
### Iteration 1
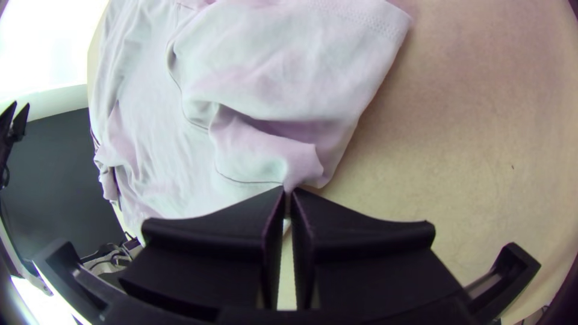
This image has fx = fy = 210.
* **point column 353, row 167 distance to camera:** 11.8 cm.

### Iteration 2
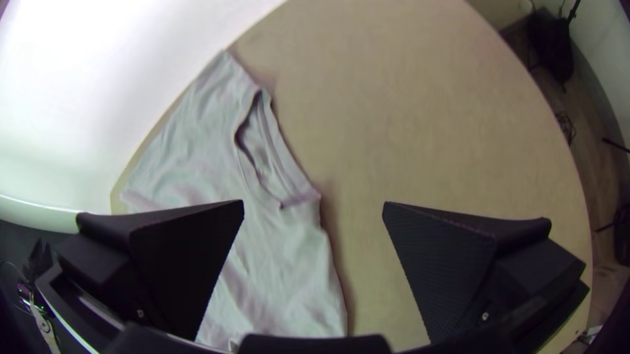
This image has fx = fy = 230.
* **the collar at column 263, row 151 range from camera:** 30.5 cm.

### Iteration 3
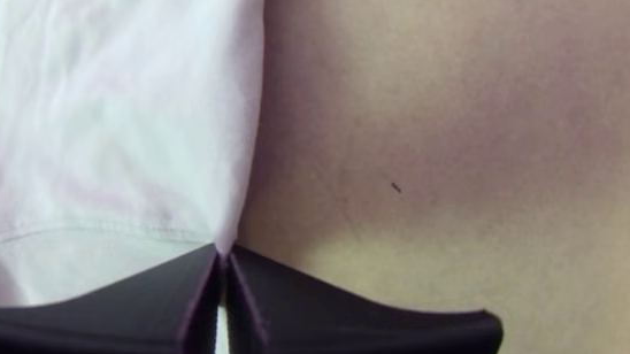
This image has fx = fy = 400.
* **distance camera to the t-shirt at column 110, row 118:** 11.3 cm.

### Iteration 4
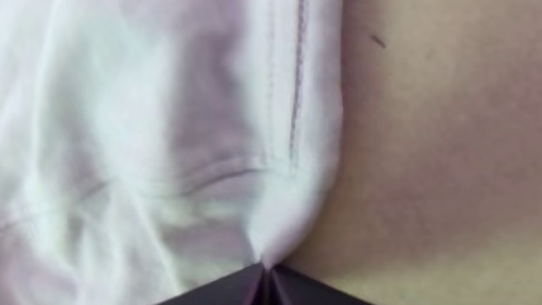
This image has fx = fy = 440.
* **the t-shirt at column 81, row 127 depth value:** 11.0 cm.
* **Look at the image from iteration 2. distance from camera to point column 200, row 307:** 6.0 cm.
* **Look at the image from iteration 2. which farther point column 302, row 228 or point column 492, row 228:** Point column 302, row 228.
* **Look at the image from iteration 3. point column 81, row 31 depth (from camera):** 11.5 cm.
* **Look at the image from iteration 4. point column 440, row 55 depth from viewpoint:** 9.2 cm.
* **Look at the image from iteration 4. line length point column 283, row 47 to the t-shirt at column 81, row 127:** 5.8 cm.
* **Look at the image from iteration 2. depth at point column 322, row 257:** 24.1 cm.
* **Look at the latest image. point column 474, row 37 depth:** 8.9 cm.
